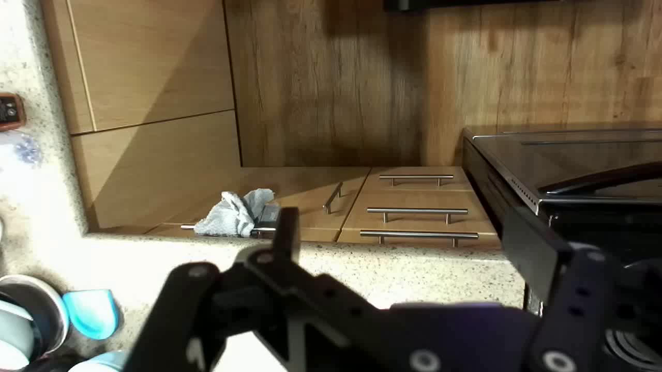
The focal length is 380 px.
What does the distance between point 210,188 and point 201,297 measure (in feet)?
3.68

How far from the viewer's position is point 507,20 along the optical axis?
1.19 m

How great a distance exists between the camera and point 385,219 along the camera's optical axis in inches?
29.55

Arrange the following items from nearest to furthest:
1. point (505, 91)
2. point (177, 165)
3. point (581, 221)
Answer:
point (581, 221), point (177, 165), point (505, 91)

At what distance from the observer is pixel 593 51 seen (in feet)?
3.84

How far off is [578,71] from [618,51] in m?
0.12

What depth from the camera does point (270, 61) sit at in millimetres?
1347

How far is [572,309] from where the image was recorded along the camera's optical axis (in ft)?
0.28

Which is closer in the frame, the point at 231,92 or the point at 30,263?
the point at 30,263

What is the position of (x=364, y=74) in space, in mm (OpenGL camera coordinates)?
(107, 387, -1303)

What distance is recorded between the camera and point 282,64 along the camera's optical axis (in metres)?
1.34

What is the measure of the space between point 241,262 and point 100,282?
72.4 centimetres

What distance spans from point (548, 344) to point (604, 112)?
1420 millimetres

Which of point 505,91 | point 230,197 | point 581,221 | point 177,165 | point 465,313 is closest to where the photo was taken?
point 465,313

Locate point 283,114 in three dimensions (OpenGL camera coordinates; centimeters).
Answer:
(-18.4, 26.2, -138.6)

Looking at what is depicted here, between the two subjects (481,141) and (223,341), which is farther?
(481,141)

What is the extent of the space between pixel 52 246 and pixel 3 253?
11.9 centimetres

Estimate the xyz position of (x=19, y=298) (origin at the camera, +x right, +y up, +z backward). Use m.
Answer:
(-0.545, -0.195, -0.660)

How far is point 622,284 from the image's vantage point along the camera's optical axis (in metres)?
0.11

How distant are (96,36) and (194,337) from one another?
0.87 meters

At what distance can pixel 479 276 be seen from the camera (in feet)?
1.85

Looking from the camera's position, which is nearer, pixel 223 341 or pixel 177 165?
pixel 223 341

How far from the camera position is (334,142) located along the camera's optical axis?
1.38 metres
